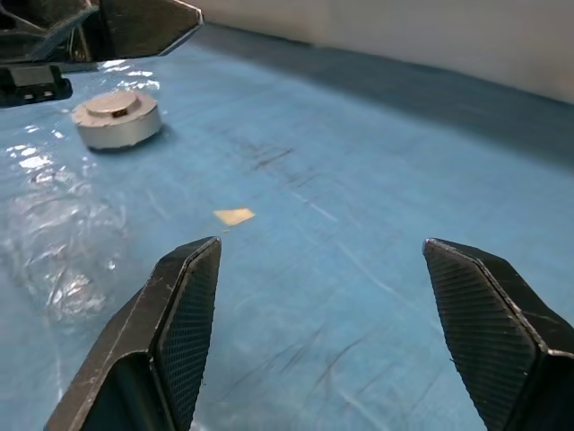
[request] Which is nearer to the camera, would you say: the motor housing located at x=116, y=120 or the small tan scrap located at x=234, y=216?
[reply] small tan scrap
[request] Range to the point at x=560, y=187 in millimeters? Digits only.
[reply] 328
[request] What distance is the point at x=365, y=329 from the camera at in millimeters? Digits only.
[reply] 214
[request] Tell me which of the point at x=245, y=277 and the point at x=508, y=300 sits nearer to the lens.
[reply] point at x=508, y=300
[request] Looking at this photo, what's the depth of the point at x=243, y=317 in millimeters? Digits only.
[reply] 223
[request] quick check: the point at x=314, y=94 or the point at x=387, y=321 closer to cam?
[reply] point at x=387, y=321
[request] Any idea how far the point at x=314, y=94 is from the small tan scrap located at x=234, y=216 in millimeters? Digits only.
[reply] 300
